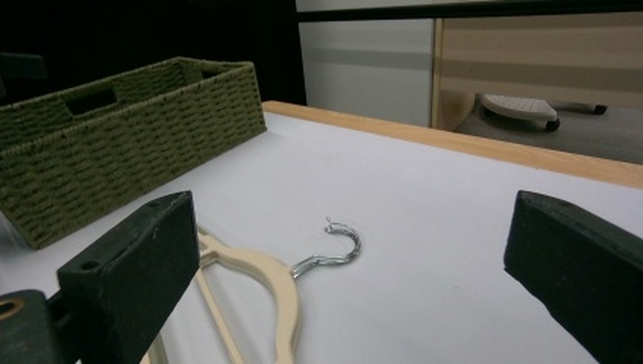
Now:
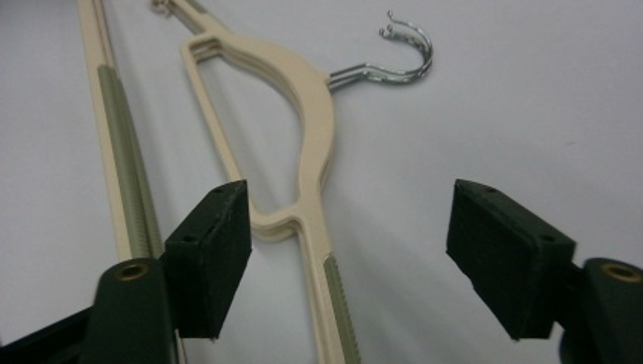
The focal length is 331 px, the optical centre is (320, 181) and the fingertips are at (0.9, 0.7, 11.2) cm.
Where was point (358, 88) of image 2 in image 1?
[314, 271]
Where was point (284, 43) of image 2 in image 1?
[261, 247]
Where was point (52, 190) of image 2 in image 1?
out of view
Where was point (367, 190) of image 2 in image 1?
[326, 345]
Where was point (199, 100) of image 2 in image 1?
[204, 297]
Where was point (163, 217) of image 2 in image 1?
out of view
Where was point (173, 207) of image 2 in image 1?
out of view
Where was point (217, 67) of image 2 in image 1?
[216, 270]
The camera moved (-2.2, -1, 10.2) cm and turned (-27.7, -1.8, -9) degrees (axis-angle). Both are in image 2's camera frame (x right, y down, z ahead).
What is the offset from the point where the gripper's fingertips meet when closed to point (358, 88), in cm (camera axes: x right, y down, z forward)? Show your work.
In image 1: (314, 271)
Lens distortion: small
Without the rotation = (314, 271) rotated by (27.7, 1.8, 9) degrees = (323, 107)
Shift in x = 323 - 358 = -35 px
Pixels from centre = 323 - 320 = 3 px
Depth = (focal length * move right - pixels from centre * move ahead) / shift = (331 * (-2.2) - 3 * 10.2) / (-35) = (-728.2 - 30.6) / (-35) = -758.8 / (-35) = 21.7 cm
Right of the camera = (x - centre x) * depth / focal length = (358 - 320) * 21.7 / 331 = 2.5 cm
Down from the camera = (y - centre y) * depth / focal length = (88 - 181) * 21.7 / 331 = -6.1 cm
Offset = (right, down, depth) - fingertips = (2.5, -6.1, 21.7) - (0.9, 0.7, 11.2) = (1.6, -6.8, 10.5) cm
Would the fingertips close on that exact spot? no
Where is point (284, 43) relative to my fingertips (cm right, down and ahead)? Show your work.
In image 1: (261, 247)
Lens distortion: small
Without the rotation = (261, 247) rotated by (27.7, 1.8, 9) degrees = (273, 74)
Shift in y = 74 - 43 = 31 px
Pixels from centre = 74 - 181 = -107 px
Depth = (focal length * move down - pixels from centre * move ahead) / shift = (331 * (-1) - (-107) * 10.2) / 31 = (-331 - (-1091.4)) / 31 = 760.4 / 31 = 24.5 cm
Right of the camera = (x - centre x) * depth / focal length = (284 - 320) * 24.5 / 331 = -2.7 cm
Down from the camera = (y - centre y) * depth / focal length = (43 - 181) * 24.5 / 331 = -10.2 cm
Offset = (right, down, depth) - fingertips = (-2.7, -10.2, 24.5) - (0.9, 0.7, 11.2) = (-3.6, -10.9, 13.3) cm
Would the fingertips close on that exact spot? no
